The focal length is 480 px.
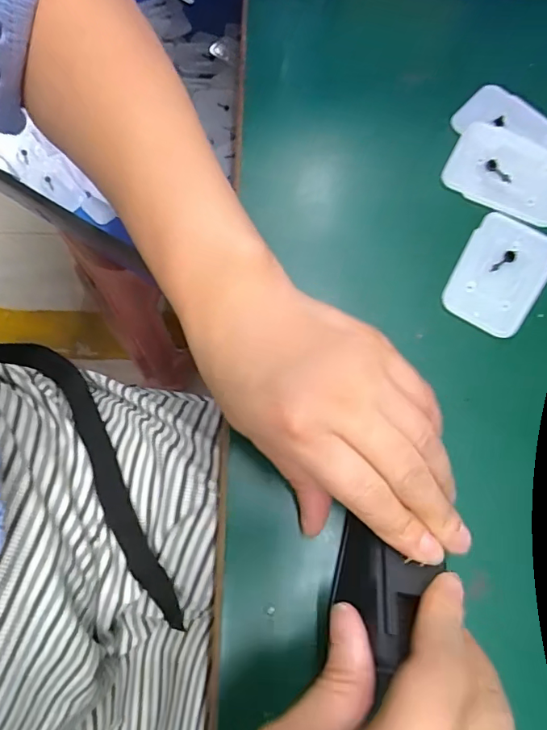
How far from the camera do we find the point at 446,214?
11.00 inches

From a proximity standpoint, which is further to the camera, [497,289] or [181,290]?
[497,289]

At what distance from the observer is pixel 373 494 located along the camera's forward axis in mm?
179

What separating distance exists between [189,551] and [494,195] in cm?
28.9

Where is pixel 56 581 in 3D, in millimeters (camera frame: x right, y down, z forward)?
(-127, 127, 275)

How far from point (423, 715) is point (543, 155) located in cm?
28.8

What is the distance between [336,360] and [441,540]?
0.09 m

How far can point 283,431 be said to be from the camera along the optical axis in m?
0.18

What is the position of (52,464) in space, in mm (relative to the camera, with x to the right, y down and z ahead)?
(-144, 65, 310)

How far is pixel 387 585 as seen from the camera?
19.1 cm

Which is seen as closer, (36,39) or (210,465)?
(36,39)

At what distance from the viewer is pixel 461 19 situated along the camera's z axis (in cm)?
34.6

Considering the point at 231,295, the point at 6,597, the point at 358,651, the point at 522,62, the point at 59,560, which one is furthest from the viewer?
the point at 522,62

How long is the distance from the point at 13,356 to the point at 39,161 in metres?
0.37

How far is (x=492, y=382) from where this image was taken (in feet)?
0.82

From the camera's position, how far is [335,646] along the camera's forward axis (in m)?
0.18

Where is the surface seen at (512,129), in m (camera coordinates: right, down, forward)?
(0.141, -0.139, 0.288)

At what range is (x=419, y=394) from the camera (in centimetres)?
19.9

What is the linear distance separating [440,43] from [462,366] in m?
0.26

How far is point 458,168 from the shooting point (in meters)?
0.28

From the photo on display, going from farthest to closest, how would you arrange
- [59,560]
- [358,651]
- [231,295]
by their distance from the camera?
1. [59,560]
2. [231,295]
3. [358,651]

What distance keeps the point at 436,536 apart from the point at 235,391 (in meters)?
0.10
